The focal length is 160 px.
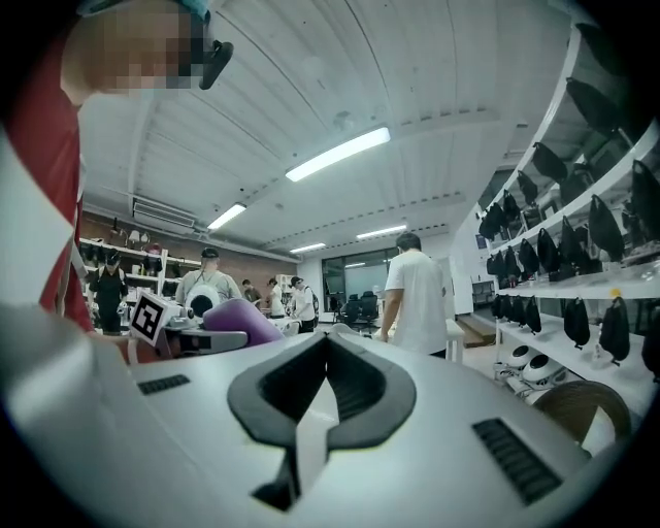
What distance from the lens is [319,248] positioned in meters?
4.97

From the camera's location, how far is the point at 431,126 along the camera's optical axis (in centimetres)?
119.7

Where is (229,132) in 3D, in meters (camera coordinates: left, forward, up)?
(1.143, 1.295, 1.429)

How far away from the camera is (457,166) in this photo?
73.36 inches

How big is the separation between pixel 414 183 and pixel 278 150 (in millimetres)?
2244

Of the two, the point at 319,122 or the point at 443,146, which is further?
the point at 443,146

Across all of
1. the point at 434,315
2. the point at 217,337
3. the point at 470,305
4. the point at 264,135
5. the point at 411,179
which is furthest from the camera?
the point at 470,305

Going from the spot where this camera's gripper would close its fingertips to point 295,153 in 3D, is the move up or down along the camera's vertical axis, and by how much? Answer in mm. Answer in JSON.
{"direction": "up", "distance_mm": 1404}

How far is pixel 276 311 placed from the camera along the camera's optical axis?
2.96m

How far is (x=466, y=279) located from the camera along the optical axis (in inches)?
137.46

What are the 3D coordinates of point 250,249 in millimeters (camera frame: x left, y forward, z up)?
(2351, 4284, 262)

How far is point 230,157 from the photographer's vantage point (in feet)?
5.38

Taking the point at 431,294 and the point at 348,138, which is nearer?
the point at 431,294

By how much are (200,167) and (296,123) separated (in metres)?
1.54

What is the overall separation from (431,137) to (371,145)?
97.1 centimetres

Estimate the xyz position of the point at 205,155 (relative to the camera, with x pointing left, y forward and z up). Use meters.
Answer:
(1.636, 1.497, 1.355)

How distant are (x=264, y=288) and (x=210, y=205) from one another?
115.52 inches

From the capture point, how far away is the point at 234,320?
8.55 inches

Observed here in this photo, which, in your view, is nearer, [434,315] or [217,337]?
[217,337]

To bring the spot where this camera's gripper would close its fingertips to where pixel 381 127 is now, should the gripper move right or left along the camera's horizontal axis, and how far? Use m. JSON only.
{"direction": "right", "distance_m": 0.464}

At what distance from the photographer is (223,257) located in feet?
12.39

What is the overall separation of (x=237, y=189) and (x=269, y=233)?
2.07m

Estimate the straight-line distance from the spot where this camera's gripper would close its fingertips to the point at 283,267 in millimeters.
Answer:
5597

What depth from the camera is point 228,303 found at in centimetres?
22.9

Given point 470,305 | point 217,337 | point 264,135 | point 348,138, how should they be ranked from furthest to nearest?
point 470,305
point 264,135
point 348,138
point 217,337

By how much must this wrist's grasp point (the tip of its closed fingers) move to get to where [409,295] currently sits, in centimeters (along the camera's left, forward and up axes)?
(-54.9, 86.5, -20.2)

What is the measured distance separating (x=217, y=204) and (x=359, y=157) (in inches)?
107.82
